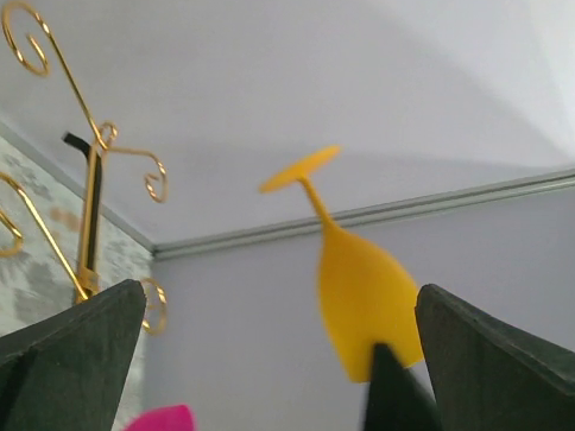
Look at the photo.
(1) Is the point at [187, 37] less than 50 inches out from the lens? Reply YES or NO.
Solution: YES
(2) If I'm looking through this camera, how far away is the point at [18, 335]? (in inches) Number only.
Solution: 3.8
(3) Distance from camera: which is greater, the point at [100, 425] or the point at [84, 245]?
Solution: point at [84, 245]
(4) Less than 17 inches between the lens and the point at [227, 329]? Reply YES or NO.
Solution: NO
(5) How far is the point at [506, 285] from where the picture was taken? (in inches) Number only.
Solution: 34.1
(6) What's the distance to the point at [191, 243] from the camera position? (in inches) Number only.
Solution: 42.0
